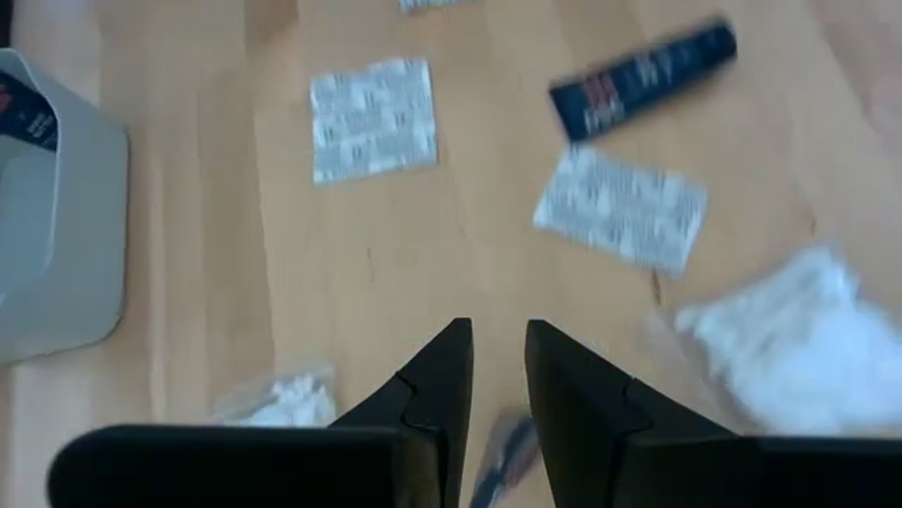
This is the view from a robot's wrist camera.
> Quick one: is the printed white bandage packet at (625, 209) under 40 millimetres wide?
No
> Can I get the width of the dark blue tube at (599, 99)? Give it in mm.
Best guess: 32 millimetres.
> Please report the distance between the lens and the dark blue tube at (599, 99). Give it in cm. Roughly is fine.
I'd estimate 28 centimetres.
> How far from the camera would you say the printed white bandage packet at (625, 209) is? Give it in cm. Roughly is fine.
27 centimetres from the camera.
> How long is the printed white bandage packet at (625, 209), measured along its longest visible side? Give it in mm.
About 89 millimetres, I think.
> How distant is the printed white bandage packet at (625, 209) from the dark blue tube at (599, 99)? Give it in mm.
Roughly 70 millimetres in a straight line.
